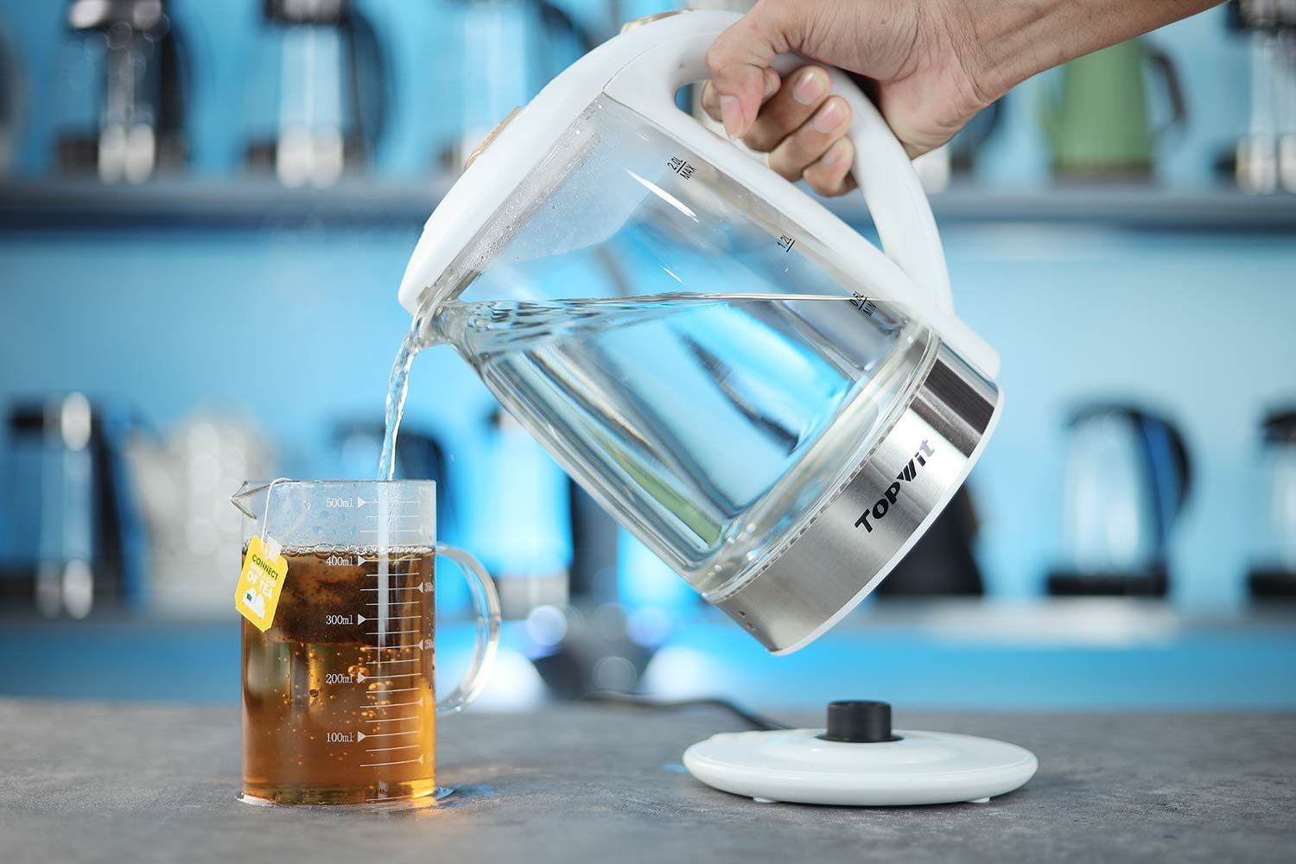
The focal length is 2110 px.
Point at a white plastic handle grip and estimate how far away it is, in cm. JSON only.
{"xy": [866, 136], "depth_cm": 90.6}
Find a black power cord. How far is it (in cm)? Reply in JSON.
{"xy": [681, 706], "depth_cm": 104.7}
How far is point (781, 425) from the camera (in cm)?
82.6
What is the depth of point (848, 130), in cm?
91.1
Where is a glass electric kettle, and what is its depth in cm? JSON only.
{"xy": [712, 333], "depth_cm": 81.9}
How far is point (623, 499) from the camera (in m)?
0.850
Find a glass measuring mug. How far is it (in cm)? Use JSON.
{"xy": [350, 644], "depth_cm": 79.9}
